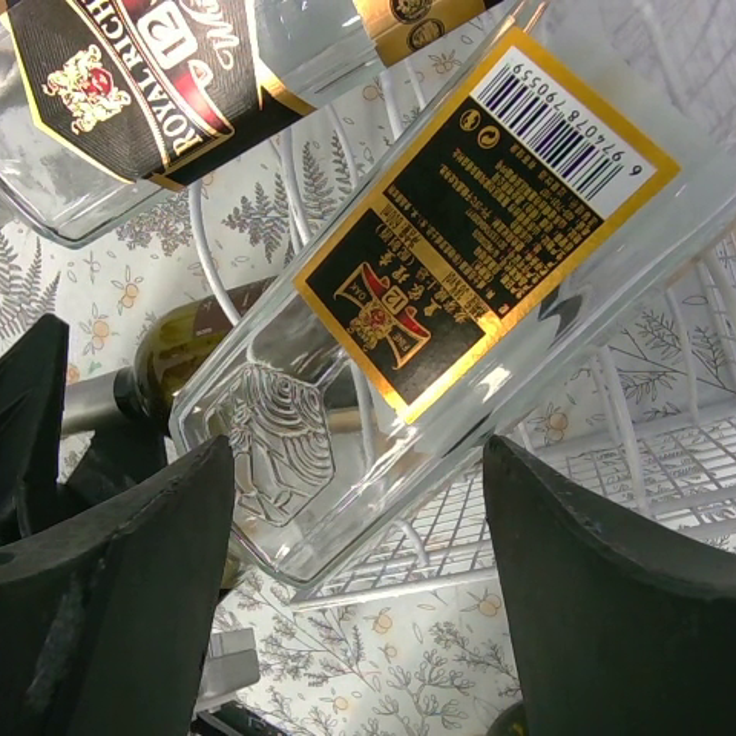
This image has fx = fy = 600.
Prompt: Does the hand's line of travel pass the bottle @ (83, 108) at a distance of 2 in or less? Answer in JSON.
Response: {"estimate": false}

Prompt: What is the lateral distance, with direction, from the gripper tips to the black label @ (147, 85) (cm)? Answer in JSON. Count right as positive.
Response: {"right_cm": -5.3}

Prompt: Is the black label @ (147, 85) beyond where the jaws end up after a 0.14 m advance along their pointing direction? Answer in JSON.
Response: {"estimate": false}

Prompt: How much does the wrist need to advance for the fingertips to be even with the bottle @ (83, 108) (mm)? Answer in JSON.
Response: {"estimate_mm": 74}

